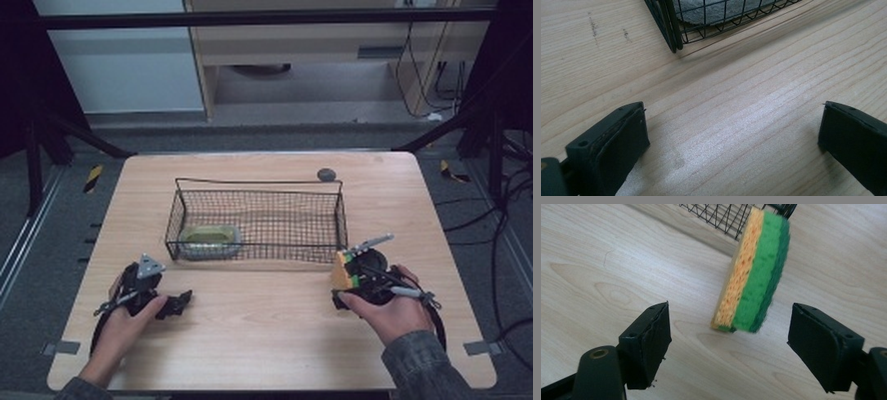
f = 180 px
**Depth of the spot at pixel (595, 114) from the viewer, in centimeters? Roughly is fine. Say it as you would aloud.**
ten centimetres

**How much distance separates the camera from the spot at pixel (657, 162), in centimeters? Roughly is fine. Say it as you would aloud.**
nine centimetres

**So how far away from us is the spot at pixel (752, 110) in this picture, in centimeters? Roughly is fine. Say it as you would aloud.**
eleven centimetres

**How far into the scene is the spot at pixel (774, 74), counting from the camera, in centimeters? Roughly is fine. Say it as you would aloud.**
twelve centimetres

